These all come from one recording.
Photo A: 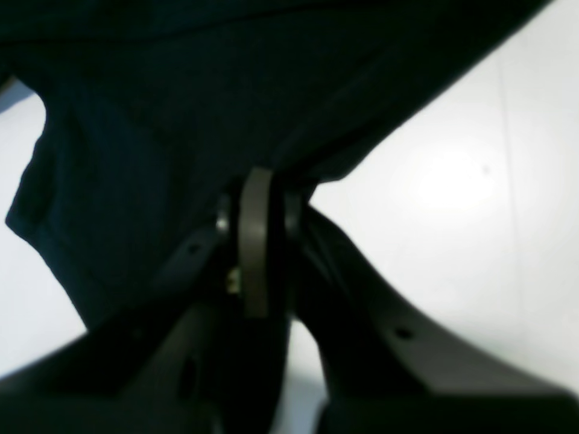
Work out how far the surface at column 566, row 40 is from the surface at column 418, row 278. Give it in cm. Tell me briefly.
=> approx 6.9 centimetres
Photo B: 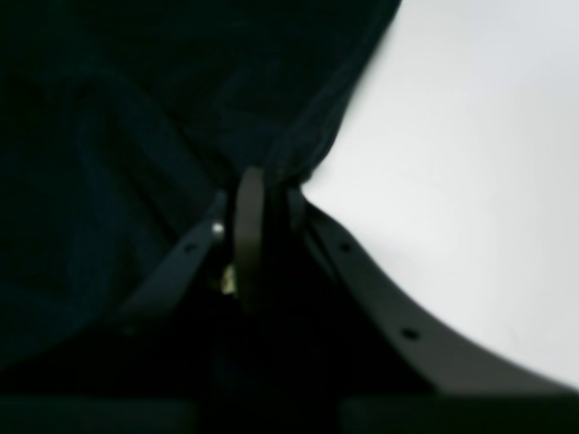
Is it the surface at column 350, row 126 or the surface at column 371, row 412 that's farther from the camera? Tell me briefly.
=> I think the surface at column 350, row 126.
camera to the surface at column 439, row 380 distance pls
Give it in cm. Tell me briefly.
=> That's 4.7 centimetres.
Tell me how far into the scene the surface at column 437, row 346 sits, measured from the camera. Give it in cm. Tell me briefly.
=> Depth: 5.5 centimetres.
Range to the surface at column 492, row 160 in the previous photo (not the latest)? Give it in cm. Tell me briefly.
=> I'd estimate 8.9 centimetres.
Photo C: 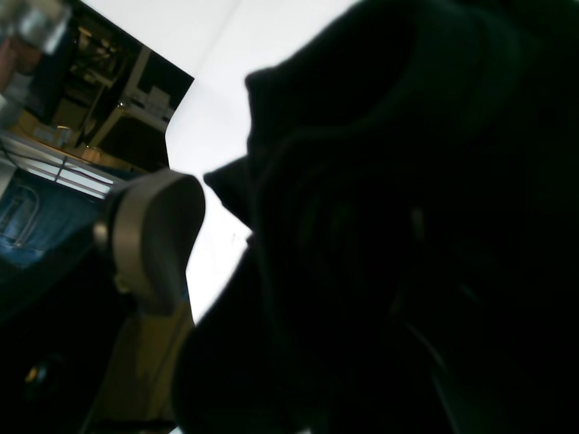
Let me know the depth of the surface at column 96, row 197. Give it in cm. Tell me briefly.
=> That's 83.3 centimetres.
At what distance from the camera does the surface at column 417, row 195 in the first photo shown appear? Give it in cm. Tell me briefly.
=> Maybe 9.7 centimetres.
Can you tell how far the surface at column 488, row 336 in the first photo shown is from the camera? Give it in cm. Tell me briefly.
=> Roughly 8.7 centimetres from the viewpoint.
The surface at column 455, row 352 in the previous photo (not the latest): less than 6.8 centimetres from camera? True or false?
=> true
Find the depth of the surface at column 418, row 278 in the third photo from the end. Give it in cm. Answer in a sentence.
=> The camera is 9.5 centimetres from the surface at column 418, row 278 in the third photo from the end.
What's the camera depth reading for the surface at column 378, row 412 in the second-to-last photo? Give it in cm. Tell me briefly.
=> That's 3.5 centimetres.
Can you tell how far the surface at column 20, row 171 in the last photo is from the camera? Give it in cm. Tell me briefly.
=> It's about 73.3 centimetres away.
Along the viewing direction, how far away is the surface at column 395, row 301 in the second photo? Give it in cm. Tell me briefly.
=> Roughly 6.6 centimetres.
